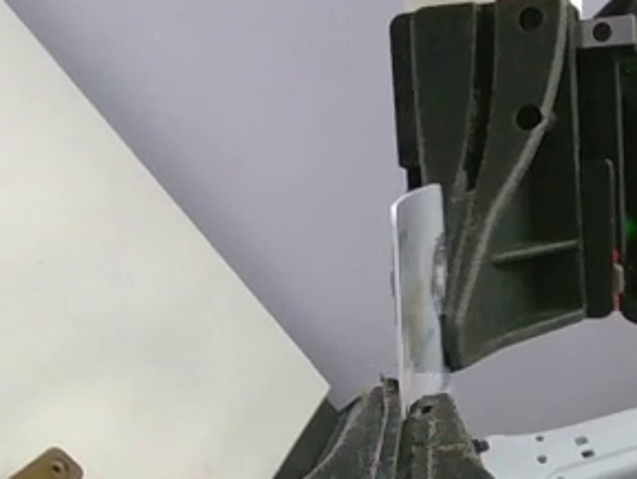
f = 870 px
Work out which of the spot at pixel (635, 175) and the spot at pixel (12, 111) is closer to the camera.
the spot at pixel (635, 175)
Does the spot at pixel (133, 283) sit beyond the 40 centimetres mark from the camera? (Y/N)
Y
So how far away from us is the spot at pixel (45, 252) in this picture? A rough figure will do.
roughly 61 centimetres
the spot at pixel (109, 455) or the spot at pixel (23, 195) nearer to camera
the spot at pixel (109, 455)
